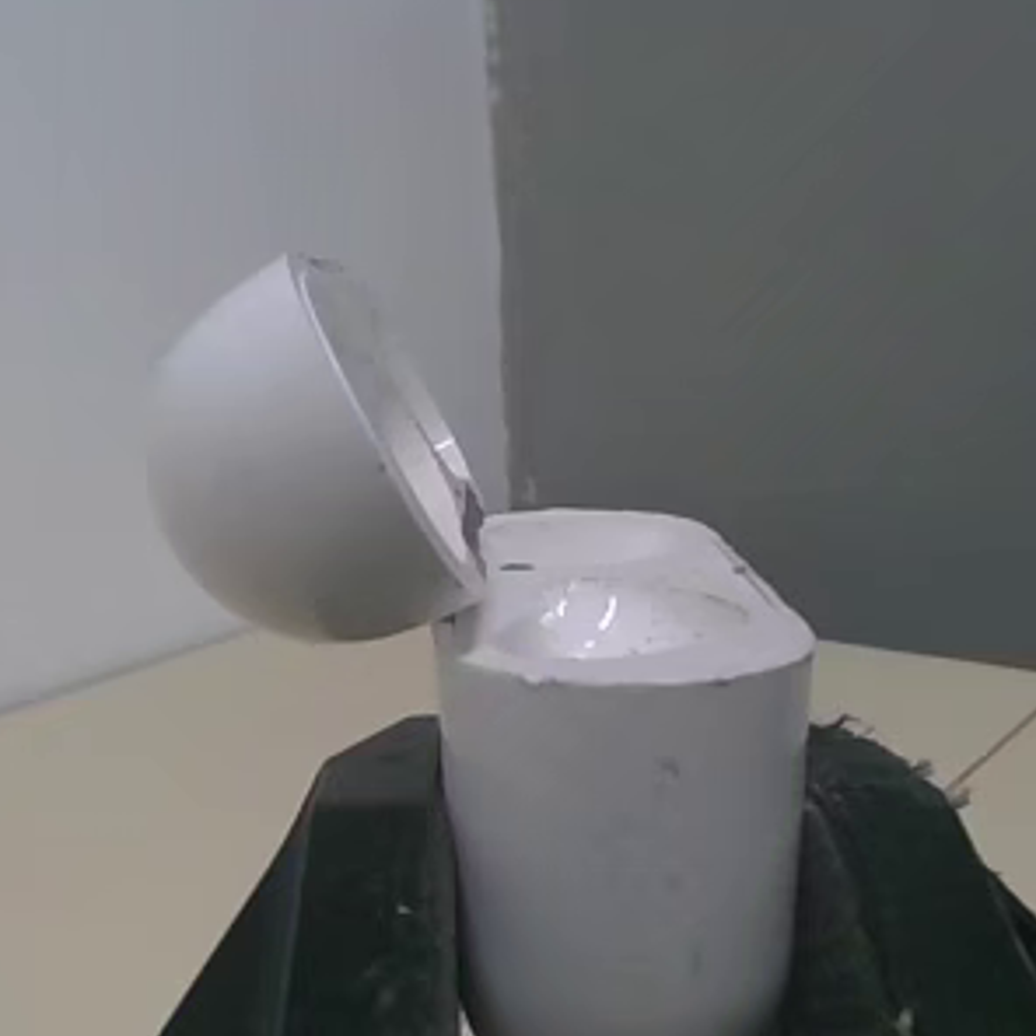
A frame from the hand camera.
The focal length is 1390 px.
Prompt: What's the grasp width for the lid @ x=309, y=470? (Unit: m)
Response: About 0.017 meters.

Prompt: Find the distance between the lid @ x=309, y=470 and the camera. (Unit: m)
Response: About 0.072 meters.

